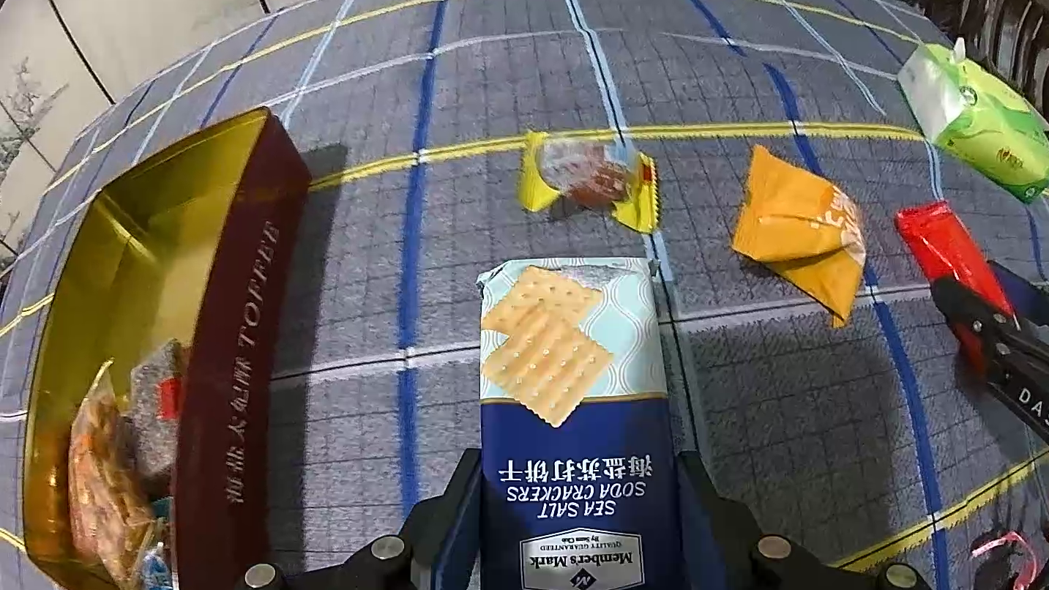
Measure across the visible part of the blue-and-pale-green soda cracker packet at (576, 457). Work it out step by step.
Physical span ≈ 4.9 cm
Opposite edges: (482, 460), (673, 454)
Span in pixels = sqrt((673 - 482)^2 + (460 - 454)^2) = 191 px
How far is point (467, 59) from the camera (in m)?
0.238
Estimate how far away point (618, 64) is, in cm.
23.5
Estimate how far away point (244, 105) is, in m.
0.237
